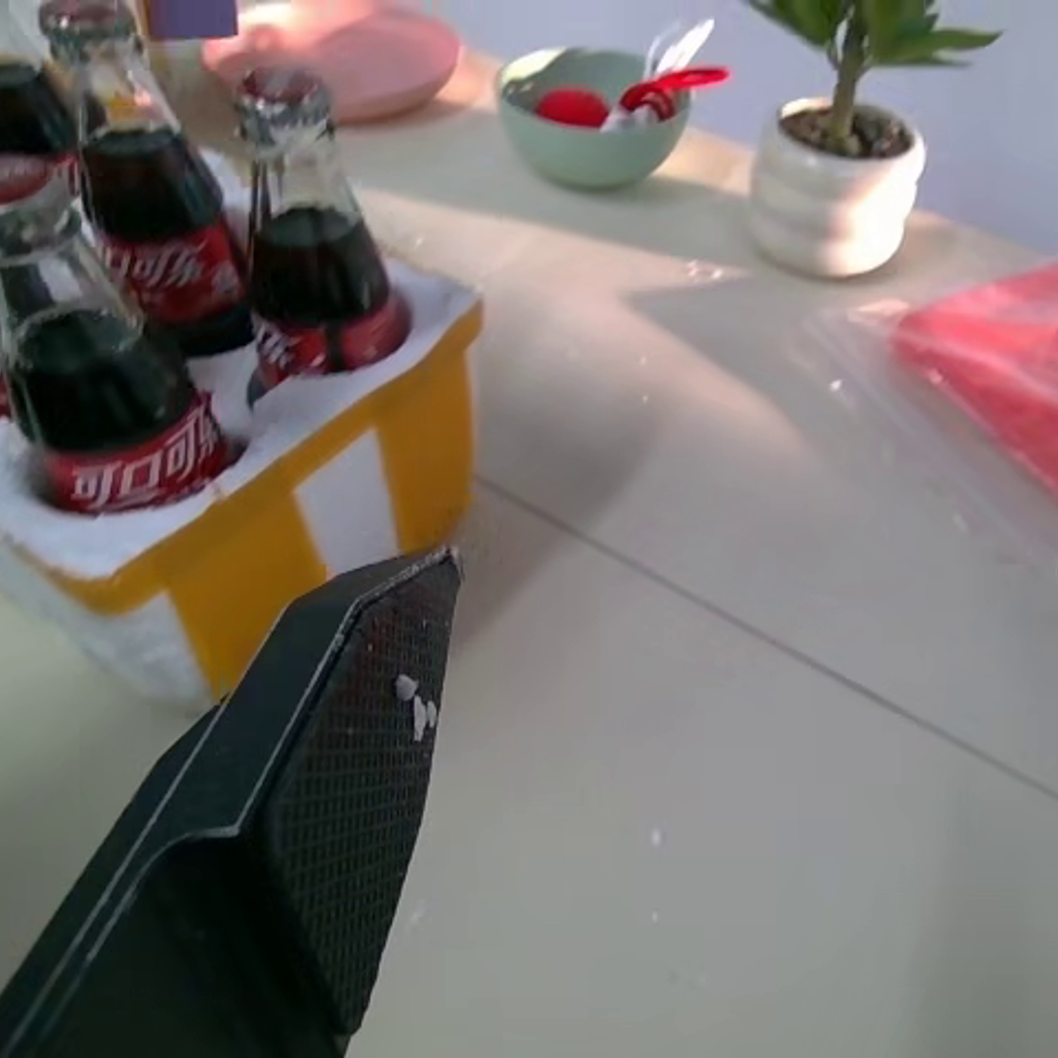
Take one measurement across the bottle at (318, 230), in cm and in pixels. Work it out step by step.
Physical span ≈ 9.2 cm
Endpoints: (294, 69), (340, 370)
Span in pixels = √((340 - 294)² + (370 - 69)²) = 304 px
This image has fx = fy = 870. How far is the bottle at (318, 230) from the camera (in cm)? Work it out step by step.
Depth = focal length × physical span / span in pixels = 870 × 9.2 / 304 = 26.3 cm
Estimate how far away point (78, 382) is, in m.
0.232
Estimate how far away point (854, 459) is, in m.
0.438
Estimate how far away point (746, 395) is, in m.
0.466
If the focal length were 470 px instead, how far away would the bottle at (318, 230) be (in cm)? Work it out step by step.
Depth = focal length × physical span / span in pixels = 470 × 9.2 / 304 = 14.2 cm
